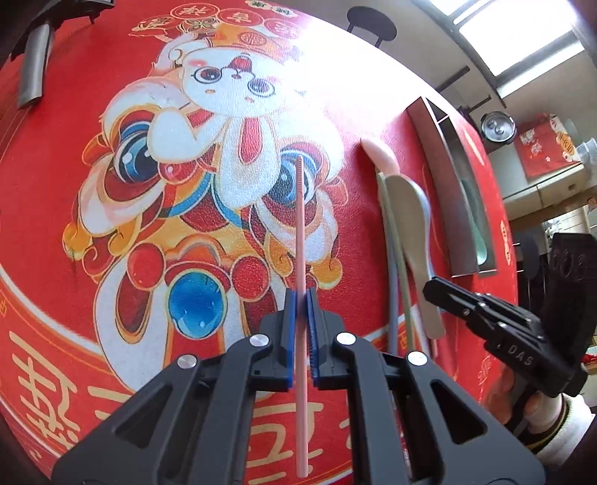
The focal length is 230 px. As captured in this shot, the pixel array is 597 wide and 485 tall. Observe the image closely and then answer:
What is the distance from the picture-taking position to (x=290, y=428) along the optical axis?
4.71 inches

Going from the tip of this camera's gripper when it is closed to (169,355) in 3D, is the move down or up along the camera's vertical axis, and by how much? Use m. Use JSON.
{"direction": "down", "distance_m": 0.032}

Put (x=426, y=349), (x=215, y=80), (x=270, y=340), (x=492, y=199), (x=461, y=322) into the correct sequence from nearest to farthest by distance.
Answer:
(x=270, y=340), (x=215, y=80), (x=426, y=349), (x=461, y=322), (x=492, y=199)

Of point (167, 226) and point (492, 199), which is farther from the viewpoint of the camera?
point (492, 199)

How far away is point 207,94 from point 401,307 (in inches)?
9.91

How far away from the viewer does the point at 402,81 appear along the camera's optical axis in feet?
1.131

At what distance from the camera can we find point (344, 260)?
171 mm

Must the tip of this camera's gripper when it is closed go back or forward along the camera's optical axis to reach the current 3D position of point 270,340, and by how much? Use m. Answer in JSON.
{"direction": "back", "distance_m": 0.052}

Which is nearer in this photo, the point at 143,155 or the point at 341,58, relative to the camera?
the point at 143,155

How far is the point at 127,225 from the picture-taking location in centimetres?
11.1

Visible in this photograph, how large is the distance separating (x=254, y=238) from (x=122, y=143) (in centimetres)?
12.2

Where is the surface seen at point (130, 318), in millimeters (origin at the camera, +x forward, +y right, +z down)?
(100, -96, 45)

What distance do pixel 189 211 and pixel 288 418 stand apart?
0.153m

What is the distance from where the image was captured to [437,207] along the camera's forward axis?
0.255m

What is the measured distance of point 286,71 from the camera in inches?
8.01

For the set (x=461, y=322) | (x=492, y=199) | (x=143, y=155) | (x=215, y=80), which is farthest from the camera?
(x=492, y=199)

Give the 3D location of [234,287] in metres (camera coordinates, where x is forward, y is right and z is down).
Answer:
(0.133, -0.038, 0.029)

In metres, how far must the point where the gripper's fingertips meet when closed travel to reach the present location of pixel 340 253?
0.057

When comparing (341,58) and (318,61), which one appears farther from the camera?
(341,58)

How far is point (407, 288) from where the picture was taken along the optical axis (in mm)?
176

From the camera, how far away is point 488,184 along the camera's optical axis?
43.2cm

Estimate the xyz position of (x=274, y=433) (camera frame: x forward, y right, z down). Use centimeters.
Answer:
(11.5, -1.6, 13.2)

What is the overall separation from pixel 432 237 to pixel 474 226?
0.100 metres

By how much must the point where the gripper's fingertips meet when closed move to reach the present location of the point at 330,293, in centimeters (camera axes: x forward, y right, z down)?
(2.8, 2.3, 0.3)

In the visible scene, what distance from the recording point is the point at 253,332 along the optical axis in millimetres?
130

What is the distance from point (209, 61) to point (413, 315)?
1.049 feet

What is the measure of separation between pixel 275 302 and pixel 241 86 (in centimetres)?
18.7
